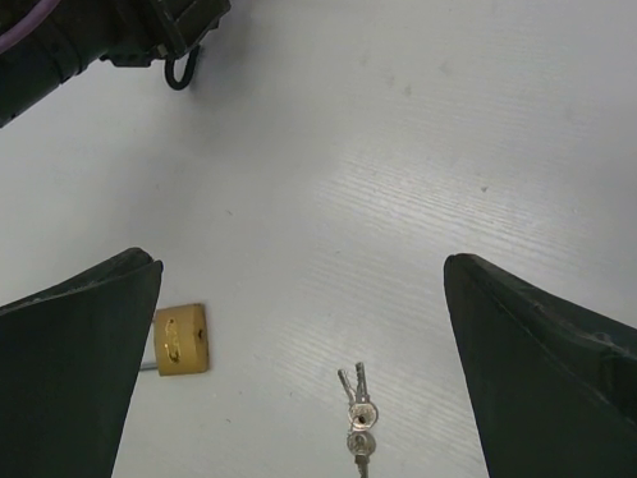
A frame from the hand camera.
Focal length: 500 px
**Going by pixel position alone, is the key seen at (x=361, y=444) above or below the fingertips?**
The key seen at (x=361, y=444) appears below the fingertips in the image.

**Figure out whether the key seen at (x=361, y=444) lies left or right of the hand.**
It's right for the key seen at (x=361, y=444).

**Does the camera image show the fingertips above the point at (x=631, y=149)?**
No.

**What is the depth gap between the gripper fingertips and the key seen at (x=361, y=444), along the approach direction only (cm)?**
The key seen at (x=361, y=444): 1.0 cm.

